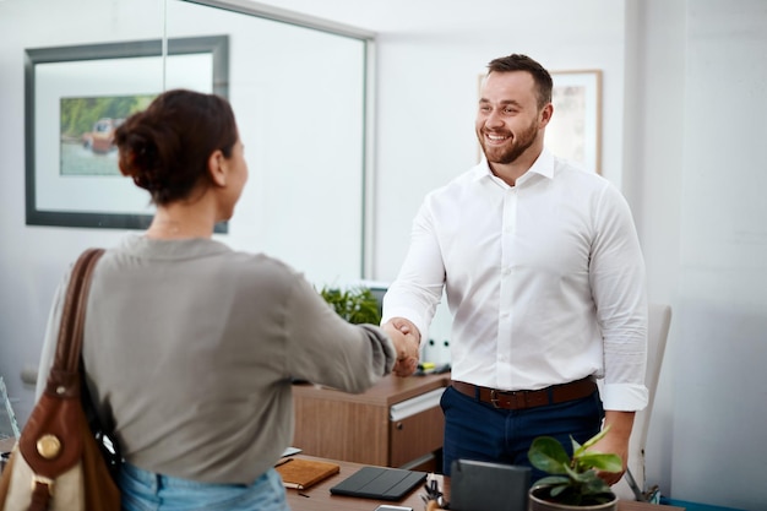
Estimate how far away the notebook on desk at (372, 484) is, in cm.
233.6
